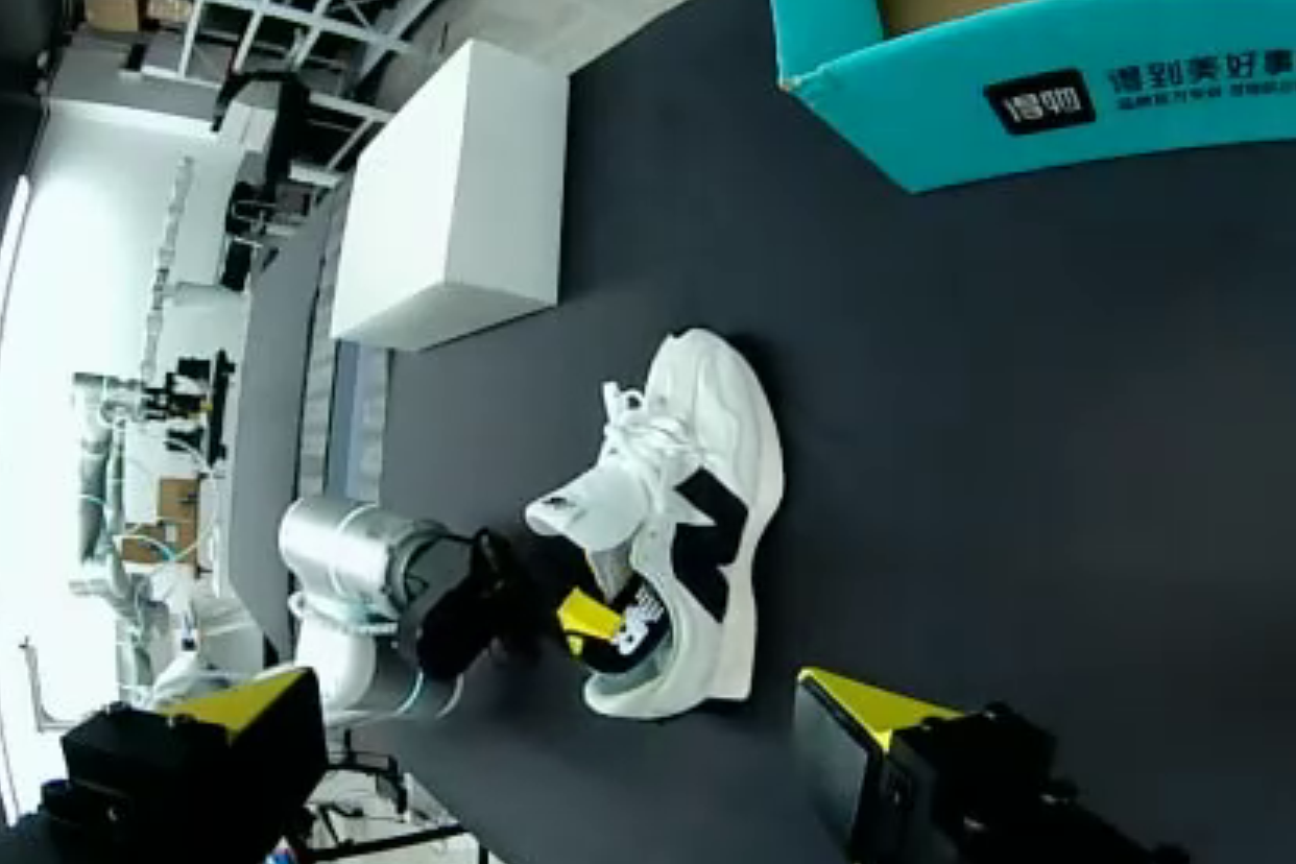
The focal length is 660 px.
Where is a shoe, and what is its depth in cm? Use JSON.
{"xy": [671, 514], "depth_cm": 43.8}
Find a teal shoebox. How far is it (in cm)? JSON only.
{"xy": [990, 117], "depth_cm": 26.9}
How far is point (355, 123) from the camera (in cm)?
374.7
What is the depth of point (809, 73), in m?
0.277
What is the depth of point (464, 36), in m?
2.953
